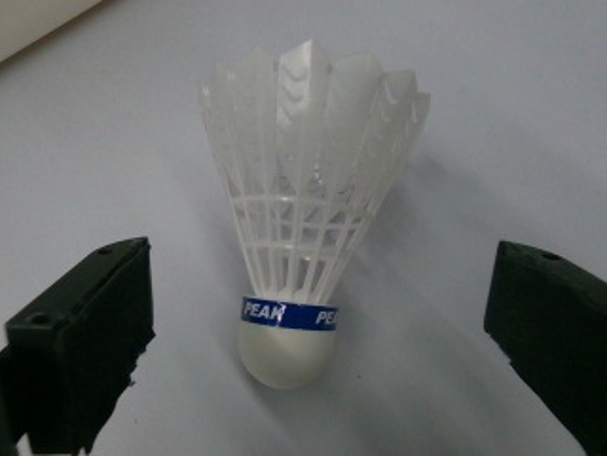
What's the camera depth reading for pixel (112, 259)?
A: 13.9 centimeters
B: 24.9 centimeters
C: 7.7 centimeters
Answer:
C
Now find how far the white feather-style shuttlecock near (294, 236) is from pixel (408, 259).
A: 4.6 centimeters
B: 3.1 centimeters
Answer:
A
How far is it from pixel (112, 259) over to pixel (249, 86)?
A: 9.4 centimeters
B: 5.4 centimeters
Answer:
B
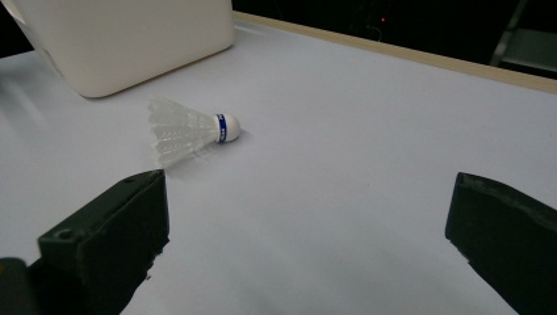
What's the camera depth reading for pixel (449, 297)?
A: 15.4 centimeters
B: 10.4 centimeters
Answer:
A
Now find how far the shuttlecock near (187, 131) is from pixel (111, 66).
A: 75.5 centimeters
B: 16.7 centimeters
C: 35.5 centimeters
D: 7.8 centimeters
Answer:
B
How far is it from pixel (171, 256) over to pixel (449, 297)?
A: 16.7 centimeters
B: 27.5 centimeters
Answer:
A
